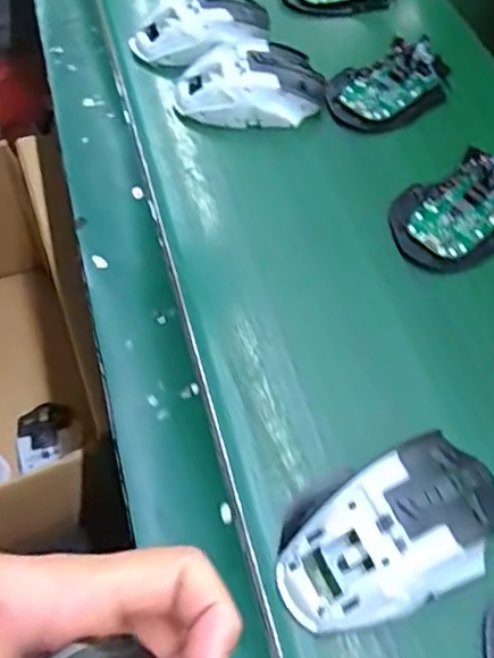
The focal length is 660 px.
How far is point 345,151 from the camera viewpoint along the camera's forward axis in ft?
1.644

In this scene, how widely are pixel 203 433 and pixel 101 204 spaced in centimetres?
17.5

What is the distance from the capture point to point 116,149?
0.462 metres

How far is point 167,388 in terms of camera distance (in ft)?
1.224

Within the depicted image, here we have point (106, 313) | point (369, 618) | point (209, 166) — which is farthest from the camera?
point (209, 166)

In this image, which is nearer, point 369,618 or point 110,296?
point 369,618

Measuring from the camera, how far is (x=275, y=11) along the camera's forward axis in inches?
22.62

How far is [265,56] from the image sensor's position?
0.491m

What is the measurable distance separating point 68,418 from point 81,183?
1.108 ft

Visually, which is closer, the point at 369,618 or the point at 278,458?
the point at 369,618

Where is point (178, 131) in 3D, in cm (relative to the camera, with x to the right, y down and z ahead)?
(-5.1, -14.8, 49.2)

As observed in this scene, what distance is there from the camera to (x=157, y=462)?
347mm

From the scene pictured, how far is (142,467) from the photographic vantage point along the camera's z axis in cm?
34.4

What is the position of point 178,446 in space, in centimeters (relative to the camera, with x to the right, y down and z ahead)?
(-3.6, 6.1, 35.4)

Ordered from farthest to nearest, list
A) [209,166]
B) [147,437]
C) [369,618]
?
1. [209,166]
2. [147,437]
3. [369,618]

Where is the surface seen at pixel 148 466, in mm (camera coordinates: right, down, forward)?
(-50, 70, 344)

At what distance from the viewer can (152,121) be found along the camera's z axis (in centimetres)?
50.1

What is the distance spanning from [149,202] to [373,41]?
284 millimetres

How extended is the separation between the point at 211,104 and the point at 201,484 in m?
0.286

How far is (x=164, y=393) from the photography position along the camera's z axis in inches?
14.65

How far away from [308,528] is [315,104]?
0.323 metres

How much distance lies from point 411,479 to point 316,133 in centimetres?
28.7

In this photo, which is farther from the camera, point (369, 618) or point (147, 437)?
point (147, 437)
